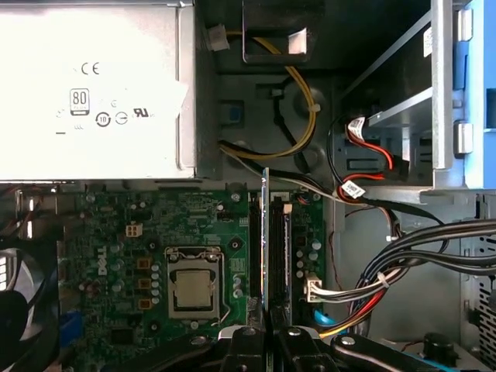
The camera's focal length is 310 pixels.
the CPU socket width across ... 5cm.
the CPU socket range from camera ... 28cm.
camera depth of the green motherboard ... 28cm.
